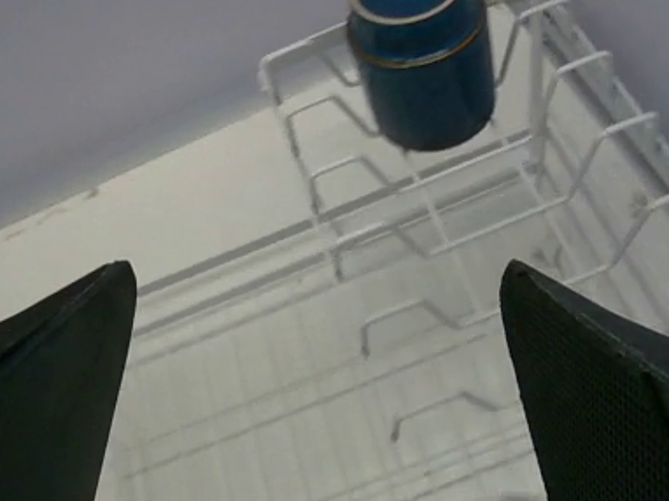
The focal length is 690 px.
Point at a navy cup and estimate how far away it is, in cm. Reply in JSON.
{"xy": [422, 49], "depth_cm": 29.0}
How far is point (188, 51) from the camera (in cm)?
63.6
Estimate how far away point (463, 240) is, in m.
0.552
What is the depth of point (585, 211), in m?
0.547
